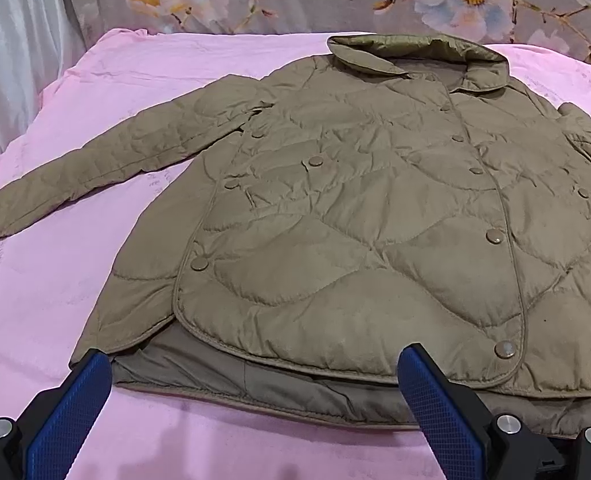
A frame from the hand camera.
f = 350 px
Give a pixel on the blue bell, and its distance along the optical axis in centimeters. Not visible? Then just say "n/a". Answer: n/a
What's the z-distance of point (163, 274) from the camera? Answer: About 24.7cm.
